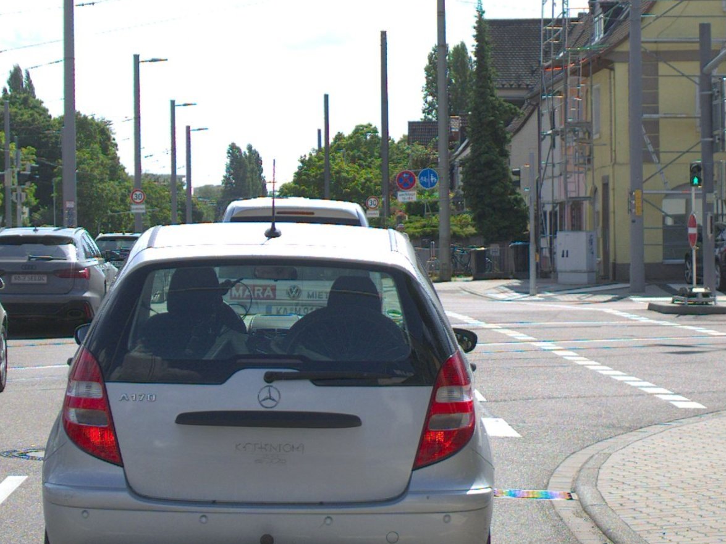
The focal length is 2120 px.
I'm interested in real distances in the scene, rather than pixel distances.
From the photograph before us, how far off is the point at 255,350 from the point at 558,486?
5.09 m

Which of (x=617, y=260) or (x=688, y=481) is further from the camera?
(x=617, y=260)

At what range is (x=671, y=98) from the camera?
5698 cm

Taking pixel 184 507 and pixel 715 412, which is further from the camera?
pixel 715 412

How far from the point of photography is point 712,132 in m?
57.0

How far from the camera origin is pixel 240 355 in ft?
27.5

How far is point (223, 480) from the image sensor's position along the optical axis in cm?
765

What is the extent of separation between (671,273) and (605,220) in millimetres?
6114

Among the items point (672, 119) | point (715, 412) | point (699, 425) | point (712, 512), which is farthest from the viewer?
point (672, 119)

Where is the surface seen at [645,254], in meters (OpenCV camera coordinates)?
(7.58, -0.48, 57.02)

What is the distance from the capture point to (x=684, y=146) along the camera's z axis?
5702 centimetres

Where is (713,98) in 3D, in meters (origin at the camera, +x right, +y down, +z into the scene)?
(9.42, -4.63, 56.98)

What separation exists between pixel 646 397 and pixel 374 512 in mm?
12386

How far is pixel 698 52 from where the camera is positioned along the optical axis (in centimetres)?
5697

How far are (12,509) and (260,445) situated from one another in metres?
4.40

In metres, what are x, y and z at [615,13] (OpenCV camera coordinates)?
(7.91, -8.02, 66.30)

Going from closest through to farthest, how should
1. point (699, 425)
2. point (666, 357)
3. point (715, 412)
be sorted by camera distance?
1. point (699, 425)
2. point (715, 412)
3. point (666, 357)

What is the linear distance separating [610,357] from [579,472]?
10823 mm

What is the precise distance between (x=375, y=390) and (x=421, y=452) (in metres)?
0.27

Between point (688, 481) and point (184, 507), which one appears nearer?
point (184, 507)

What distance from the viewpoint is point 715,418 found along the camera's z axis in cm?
1822

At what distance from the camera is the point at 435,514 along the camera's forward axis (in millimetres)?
7582

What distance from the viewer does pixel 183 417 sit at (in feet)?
25.0
